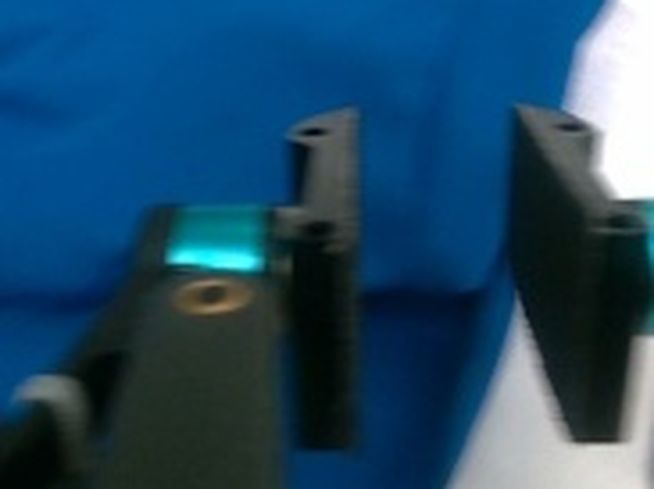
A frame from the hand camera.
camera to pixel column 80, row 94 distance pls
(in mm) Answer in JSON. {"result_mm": 170}
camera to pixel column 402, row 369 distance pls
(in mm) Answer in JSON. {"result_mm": 129}
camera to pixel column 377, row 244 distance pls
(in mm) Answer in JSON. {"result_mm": 140}
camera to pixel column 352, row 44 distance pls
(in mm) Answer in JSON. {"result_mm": 164}
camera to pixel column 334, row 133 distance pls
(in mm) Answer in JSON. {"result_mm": 100}
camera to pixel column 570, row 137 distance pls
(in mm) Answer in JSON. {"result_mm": 97}
